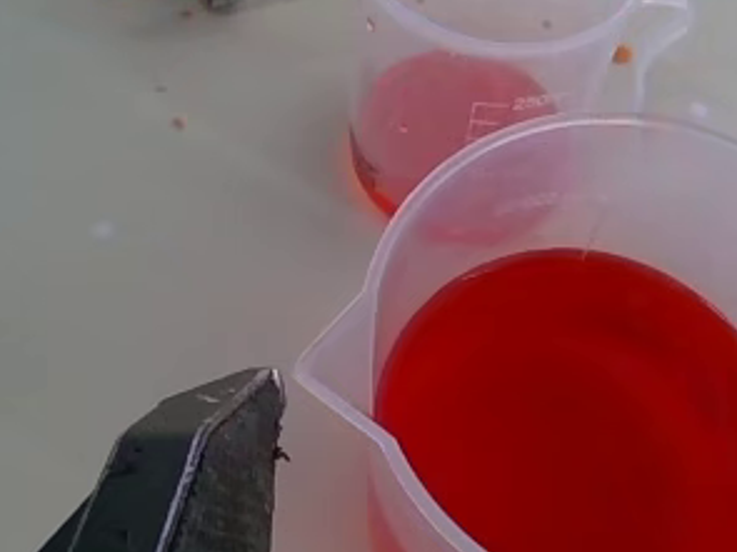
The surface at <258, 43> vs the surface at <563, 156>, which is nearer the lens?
surface at <563, 156>
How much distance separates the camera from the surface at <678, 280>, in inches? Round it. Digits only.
8
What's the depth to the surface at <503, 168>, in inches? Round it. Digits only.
7
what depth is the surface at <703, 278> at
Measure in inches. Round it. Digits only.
8
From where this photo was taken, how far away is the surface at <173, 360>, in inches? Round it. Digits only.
10
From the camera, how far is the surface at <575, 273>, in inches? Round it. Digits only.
8
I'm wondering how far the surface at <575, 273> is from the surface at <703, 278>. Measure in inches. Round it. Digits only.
1
